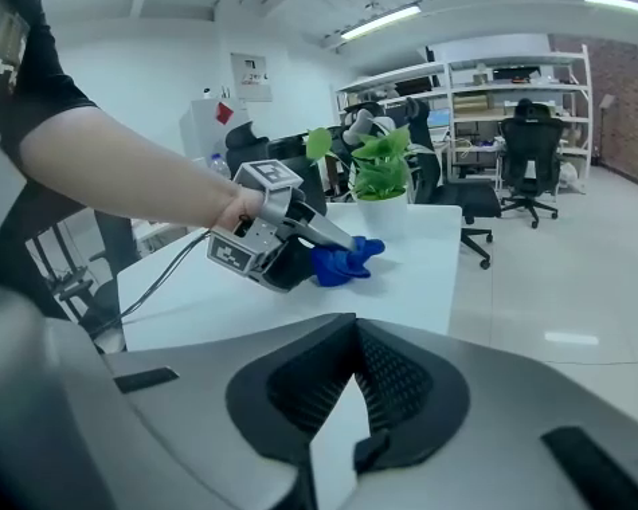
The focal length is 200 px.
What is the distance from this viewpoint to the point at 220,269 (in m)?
0.422

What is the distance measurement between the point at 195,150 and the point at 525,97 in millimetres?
3907

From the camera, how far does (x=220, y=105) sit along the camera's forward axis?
4.603 ft

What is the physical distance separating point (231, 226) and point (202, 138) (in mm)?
1702

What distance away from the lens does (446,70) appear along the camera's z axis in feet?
5.296

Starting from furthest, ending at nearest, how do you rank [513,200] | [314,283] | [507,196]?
[507,196], [513,200], [314,283]

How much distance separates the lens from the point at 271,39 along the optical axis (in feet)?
5.657

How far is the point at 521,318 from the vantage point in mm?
771

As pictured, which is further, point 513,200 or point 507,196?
point 507,196

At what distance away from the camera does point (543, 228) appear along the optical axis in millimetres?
1132

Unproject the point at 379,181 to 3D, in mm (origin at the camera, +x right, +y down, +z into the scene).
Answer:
(97, -118, 303)

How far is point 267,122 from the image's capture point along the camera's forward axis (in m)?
2.110

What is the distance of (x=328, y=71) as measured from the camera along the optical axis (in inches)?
105.95

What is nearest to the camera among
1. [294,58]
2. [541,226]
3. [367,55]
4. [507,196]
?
[541,226]

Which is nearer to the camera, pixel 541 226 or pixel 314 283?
pixel 314 283

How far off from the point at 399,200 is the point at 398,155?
7.7 centimetres

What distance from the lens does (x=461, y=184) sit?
108.4cm

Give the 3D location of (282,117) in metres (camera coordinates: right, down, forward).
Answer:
(-0.533, -1.721, 2.237)

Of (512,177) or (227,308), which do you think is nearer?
(227,308)

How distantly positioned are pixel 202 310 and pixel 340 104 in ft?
12.746

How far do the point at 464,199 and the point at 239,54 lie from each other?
270.1 cm

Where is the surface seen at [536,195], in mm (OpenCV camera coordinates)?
(1827, -424, 1057)

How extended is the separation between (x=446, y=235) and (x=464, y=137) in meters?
3.053
